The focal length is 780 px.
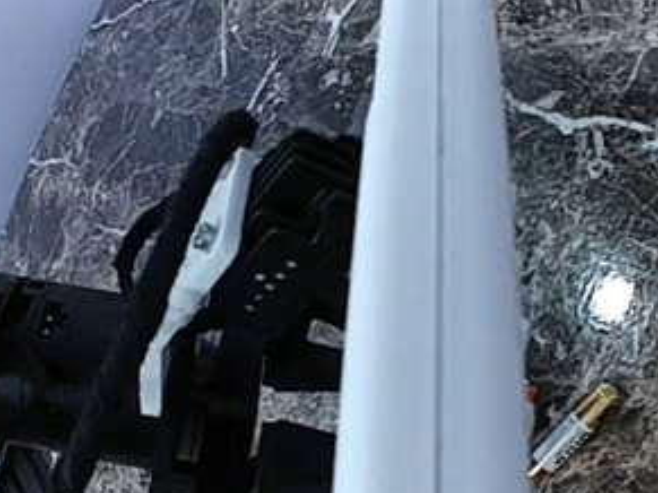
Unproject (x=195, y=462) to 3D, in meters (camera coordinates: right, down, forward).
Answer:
(-0.038, 0.061, 0.212)

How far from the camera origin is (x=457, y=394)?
0.210 ft

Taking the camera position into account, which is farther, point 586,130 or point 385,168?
point 586,130

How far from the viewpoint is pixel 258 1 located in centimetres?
53.2

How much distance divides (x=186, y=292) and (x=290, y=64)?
1.026 ft

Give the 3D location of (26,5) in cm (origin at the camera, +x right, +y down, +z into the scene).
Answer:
(-34.9, -26.7, 80.9)

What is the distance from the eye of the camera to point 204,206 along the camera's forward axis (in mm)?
175

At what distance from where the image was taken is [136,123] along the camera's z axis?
618 millimetres

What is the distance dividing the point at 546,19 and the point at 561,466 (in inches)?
7.64

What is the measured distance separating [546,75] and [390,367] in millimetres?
279

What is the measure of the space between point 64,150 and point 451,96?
0.710m

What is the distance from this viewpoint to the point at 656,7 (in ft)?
0.930

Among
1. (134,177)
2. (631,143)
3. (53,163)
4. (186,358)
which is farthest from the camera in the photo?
(53,163)

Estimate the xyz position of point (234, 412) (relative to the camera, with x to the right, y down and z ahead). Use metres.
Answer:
(-0.028, 0.047, 0.218)

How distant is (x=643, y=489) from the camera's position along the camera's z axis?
0.765 feet

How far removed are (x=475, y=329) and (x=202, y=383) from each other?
162 millimetres

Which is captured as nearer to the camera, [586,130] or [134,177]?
[586,130]

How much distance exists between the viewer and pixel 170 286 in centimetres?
18.0

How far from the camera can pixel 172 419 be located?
0.210 m

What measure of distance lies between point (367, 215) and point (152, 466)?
153 mm

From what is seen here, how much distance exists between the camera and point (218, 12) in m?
0.575

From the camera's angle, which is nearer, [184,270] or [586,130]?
[184,270]

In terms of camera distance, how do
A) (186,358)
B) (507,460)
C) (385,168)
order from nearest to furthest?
(507,460) < (385,168) < (186,358)
